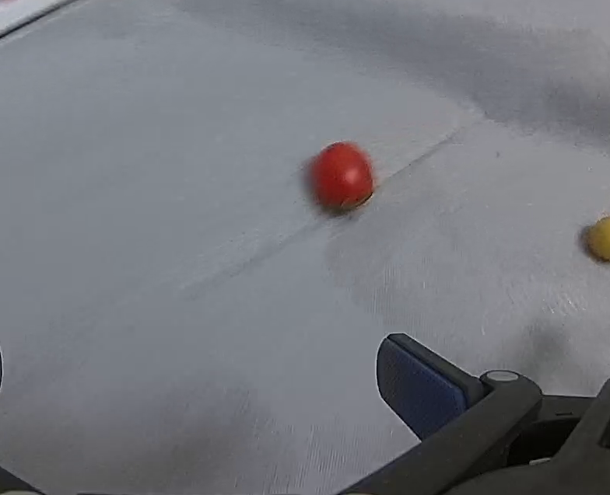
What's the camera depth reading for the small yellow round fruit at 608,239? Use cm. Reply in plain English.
Looks like 29.3 cm.
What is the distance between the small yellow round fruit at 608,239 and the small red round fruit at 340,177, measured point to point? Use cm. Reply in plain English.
Close to 15.8 cm.
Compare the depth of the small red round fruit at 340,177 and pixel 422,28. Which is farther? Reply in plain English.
The more distant is pixel 422,28.
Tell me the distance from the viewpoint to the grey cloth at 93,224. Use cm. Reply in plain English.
The depth is 26.8 cm.
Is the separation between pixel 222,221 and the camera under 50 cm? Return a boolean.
true
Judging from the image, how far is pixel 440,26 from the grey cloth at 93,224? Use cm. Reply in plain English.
The distance is about 23.0 cm.
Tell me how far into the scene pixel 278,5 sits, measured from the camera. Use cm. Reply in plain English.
Close to 33.6 cm.
